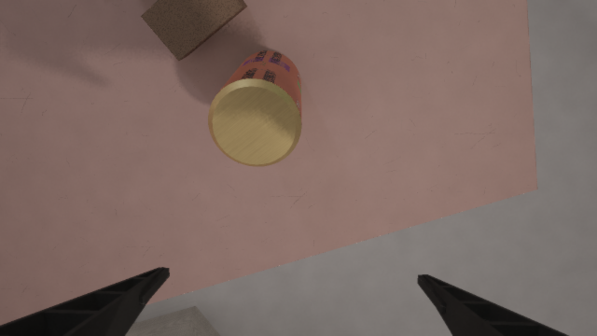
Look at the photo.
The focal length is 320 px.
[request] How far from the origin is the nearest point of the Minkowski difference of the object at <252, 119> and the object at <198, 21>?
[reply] about 1.4 inches
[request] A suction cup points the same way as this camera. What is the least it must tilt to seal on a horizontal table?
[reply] about 29 deg
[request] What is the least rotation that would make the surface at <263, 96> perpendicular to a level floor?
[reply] about 90 deg
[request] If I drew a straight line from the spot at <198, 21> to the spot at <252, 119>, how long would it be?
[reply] about 4.8 inches
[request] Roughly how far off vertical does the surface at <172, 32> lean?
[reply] about 90 deg
